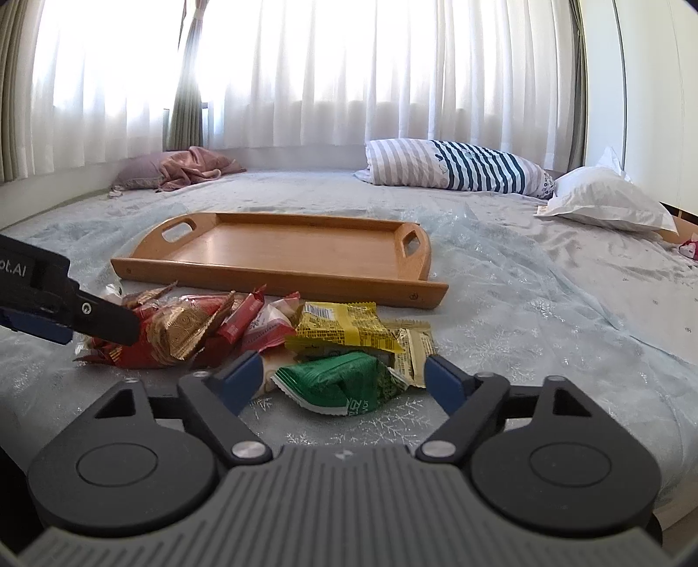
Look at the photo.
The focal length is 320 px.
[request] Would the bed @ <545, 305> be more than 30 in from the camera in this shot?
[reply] No
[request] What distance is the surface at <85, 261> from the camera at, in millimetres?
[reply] Approximately 346 mm
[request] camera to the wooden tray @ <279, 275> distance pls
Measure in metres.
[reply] Approximately 0.295 m
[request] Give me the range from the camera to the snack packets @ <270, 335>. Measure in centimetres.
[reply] Approximately 20.2 cm
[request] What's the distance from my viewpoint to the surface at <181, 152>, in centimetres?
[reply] Approximately 131.3 cm
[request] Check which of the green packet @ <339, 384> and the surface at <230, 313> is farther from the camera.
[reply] The surface at <230, 313>
